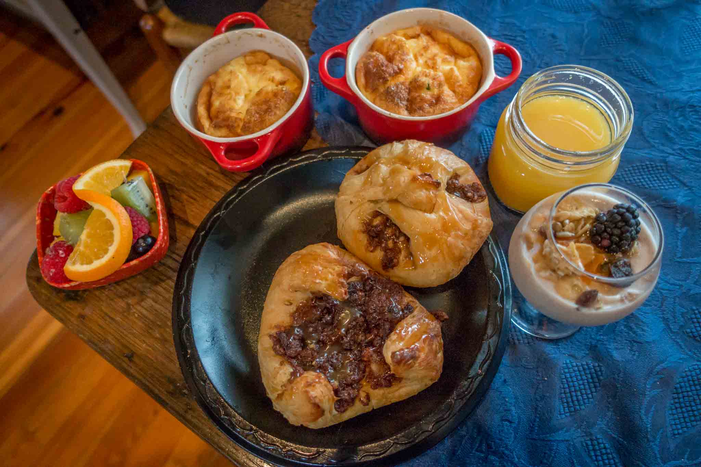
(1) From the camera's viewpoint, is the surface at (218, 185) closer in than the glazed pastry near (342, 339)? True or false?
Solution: False.
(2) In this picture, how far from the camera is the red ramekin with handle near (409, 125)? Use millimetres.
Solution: Seen from the camera, the red ramekin with handle near (409, 125) lies at a depth of 413 millimetres.
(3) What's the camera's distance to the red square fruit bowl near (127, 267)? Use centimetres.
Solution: Along the camera's viewing axis, the red square fruit bowl near (127, 267) is 42 centimetres out.
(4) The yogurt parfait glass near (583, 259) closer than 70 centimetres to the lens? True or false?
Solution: True.
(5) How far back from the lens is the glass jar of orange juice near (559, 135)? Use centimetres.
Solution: The range from the camera to the glass jar of orange juice near (559, 135) is 41 centimetres.
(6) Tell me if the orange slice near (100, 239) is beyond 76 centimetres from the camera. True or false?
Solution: False.
